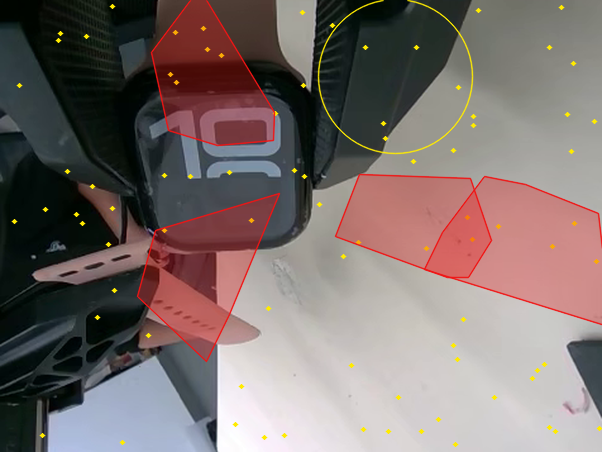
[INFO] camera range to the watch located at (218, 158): 89 mm
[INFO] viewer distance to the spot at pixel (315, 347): 228 mm
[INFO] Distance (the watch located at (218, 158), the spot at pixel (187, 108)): 11 mm
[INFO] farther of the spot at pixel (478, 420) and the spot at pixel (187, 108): The spot at pixel (478, 420)
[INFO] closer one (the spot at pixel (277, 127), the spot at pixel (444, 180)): The spot at pixel (277, 127)
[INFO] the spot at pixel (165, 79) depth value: 80 mm
